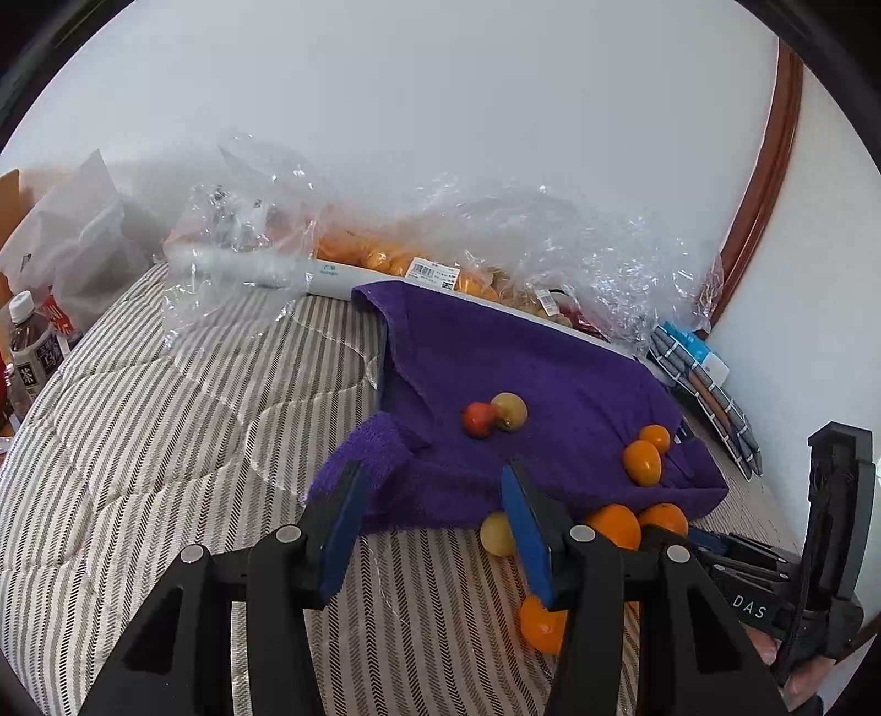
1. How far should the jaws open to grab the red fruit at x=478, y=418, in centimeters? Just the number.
2.3
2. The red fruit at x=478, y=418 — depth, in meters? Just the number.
0.213
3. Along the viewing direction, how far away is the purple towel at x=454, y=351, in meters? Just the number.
0.297
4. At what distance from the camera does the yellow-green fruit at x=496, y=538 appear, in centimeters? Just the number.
15.5
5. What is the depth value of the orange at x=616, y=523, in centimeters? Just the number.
15.8
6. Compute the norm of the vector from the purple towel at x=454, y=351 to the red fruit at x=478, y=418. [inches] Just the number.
3.8
